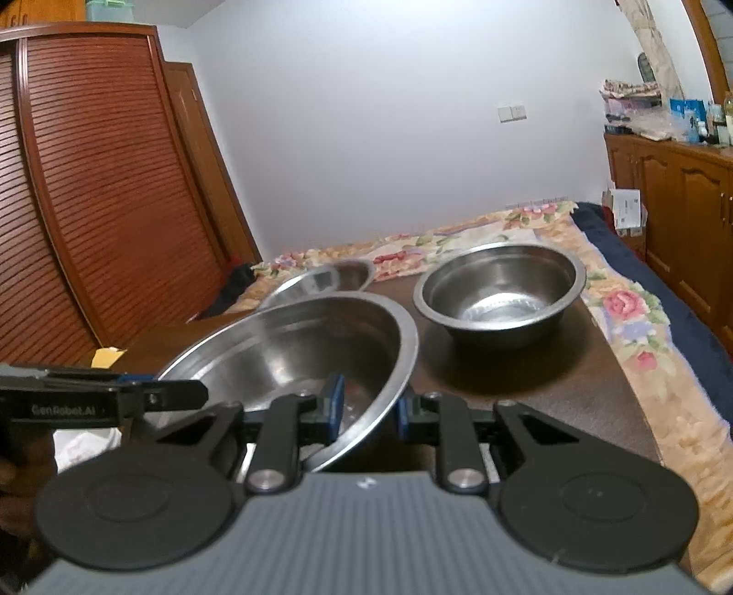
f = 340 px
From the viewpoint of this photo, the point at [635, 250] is 1.3 m away.
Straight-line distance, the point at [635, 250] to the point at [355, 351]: 1.8 m.
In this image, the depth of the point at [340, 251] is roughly 1.4 m.
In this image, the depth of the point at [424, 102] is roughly 1.7 m.
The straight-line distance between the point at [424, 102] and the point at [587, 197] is 1.1 m.
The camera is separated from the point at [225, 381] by 0.2 m.
